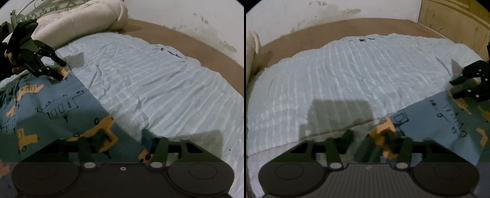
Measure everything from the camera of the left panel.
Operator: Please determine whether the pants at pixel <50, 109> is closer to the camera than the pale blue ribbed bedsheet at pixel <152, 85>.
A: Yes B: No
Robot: A
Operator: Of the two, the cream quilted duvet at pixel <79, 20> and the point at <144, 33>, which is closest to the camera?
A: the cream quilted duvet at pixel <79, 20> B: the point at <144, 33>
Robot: A
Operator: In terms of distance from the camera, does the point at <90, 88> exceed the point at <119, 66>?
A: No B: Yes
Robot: A
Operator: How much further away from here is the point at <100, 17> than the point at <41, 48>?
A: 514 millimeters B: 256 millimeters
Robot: B
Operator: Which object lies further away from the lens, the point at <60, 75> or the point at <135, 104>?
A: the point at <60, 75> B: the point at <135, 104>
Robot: A
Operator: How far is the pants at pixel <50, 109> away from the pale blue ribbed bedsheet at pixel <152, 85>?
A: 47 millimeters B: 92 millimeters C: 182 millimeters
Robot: C
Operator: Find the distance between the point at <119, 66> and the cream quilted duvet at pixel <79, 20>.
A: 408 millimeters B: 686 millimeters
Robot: A
